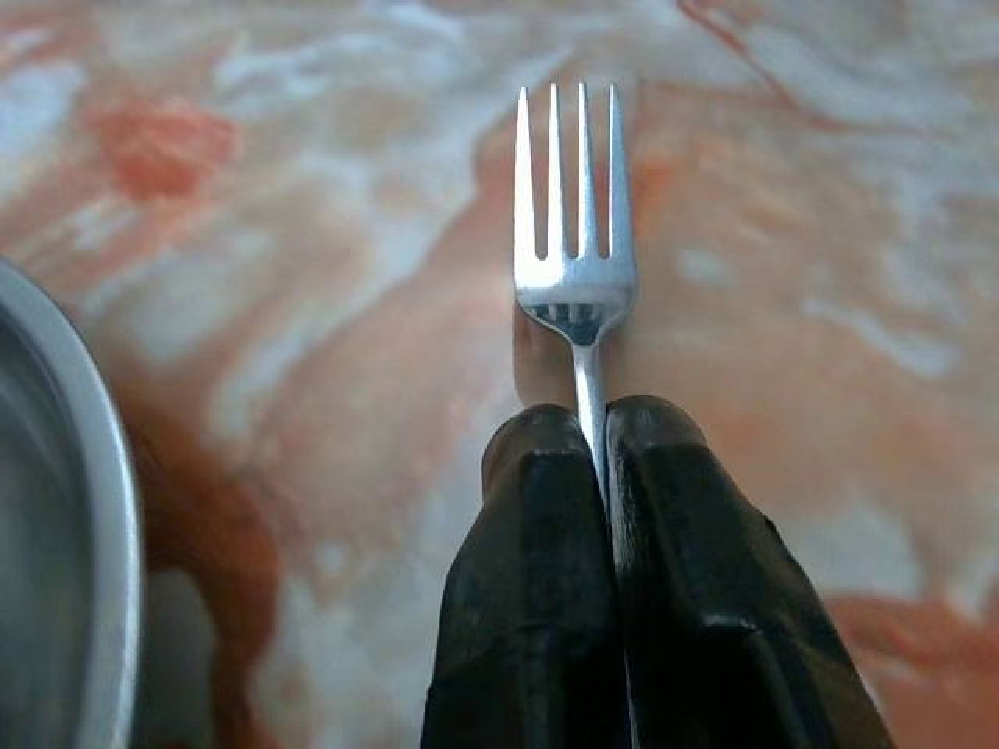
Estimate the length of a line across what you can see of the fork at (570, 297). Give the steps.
Actual span ~ 2.5 cm
Endpoints: (517, 297), (636, 297)
Apparent span = 636 - 517 = 119 px
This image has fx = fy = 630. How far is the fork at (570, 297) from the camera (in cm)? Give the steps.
Depth = focal length * actual span / apparent span = 630 * 2.5 / 119 = 13.2 cm
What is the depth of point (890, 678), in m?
0.098
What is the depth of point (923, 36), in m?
0.183
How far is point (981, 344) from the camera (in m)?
0.129
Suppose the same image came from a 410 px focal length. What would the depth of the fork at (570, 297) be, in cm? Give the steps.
Depth = focal length * actual span / apparent span = 410 * 2.5 / 119 = 8.6 cm
